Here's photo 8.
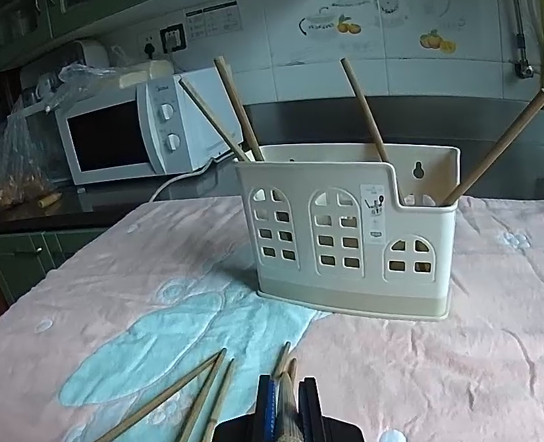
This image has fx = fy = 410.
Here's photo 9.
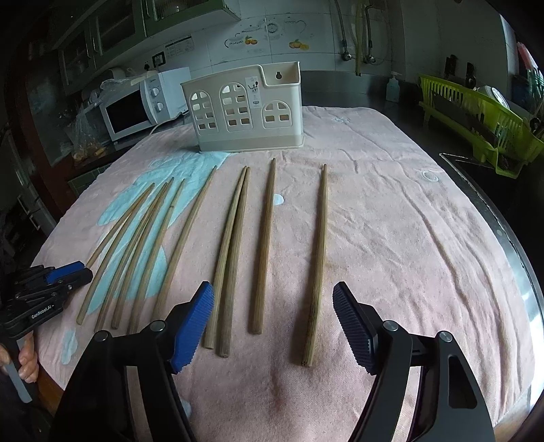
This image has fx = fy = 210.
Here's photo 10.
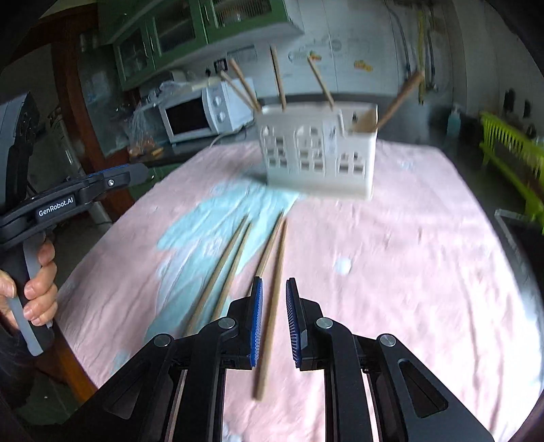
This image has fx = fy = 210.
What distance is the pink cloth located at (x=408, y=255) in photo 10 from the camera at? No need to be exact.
9 inches.

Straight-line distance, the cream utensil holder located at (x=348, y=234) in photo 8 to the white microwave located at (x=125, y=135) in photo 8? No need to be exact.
32 inches.

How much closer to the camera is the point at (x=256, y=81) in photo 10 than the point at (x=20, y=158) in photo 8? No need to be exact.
7 inches.

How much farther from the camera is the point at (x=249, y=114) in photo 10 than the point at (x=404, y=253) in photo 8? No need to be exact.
24 inches.

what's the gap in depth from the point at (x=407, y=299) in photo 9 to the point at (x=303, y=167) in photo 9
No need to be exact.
6 inches.

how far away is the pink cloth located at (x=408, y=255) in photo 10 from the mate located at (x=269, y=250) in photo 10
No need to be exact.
7 inches.

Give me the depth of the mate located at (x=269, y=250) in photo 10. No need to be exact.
10 inches.

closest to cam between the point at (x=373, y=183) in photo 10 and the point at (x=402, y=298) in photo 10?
The point at (x=402, y=298) in photo 10.

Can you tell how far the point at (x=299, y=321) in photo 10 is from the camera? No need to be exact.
3 inches.

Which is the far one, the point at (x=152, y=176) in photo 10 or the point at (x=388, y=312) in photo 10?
The point at (x=152, y=176) in photo 10.

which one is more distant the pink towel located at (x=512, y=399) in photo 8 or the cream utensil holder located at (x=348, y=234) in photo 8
The cream utensil holder.

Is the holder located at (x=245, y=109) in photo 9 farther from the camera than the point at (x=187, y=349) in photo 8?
No.

